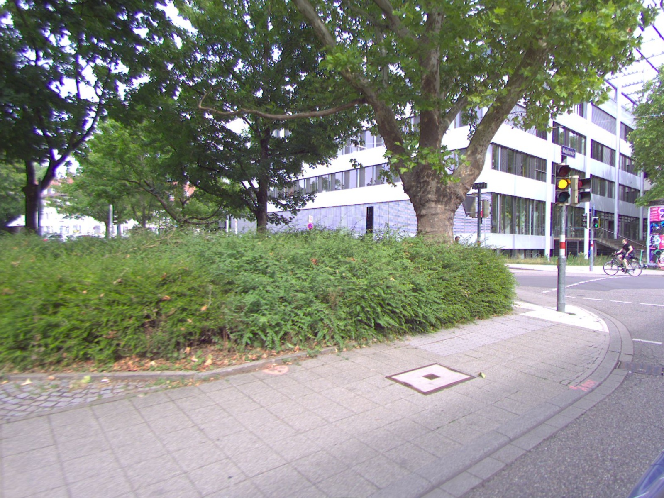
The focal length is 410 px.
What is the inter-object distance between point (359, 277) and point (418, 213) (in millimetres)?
2705

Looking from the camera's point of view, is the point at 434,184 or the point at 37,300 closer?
the point at 37,300

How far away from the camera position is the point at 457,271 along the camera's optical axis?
23.0 ft

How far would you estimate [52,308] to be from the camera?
4.62m

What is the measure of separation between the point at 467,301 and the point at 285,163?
15759mm

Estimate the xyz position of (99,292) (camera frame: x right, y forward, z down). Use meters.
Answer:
(-2.58, 4.69, 0.47)

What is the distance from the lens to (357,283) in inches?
237

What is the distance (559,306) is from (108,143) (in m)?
21.8

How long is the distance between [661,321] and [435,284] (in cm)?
512

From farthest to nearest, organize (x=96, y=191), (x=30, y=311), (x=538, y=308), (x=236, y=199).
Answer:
(x=96, y=191)
(x=236, y=199)
(x=538, y=308)
(x=30, y=311)

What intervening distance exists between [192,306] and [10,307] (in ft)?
6.07

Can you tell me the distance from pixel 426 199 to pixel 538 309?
3.48 m

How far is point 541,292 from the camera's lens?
12.3 m

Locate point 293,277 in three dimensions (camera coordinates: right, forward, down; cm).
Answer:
(-54, 579, 38)

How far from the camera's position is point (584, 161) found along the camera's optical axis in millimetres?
41980

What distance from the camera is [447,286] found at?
22.0 feet

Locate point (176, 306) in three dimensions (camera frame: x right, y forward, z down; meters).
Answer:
(-1.77, 4.76, 0.62)

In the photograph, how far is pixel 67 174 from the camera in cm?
4405

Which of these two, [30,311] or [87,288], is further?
[87,288]

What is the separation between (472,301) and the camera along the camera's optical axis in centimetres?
731

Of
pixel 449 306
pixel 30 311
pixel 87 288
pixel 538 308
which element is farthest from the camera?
pixel 538 308

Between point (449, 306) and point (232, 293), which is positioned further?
point (449, 306)

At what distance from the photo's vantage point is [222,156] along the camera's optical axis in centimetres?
1617
